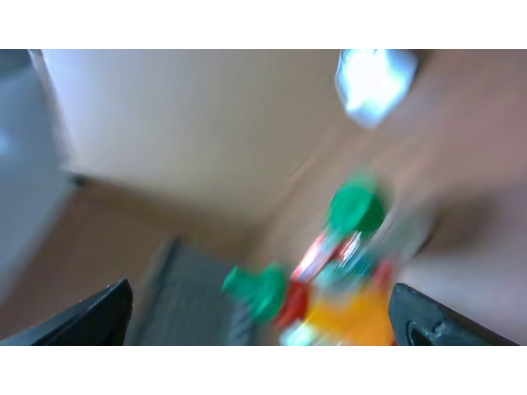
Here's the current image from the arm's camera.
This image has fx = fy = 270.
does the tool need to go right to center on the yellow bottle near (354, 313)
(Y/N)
Y.
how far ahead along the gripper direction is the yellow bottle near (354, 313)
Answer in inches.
~3.2 inches.
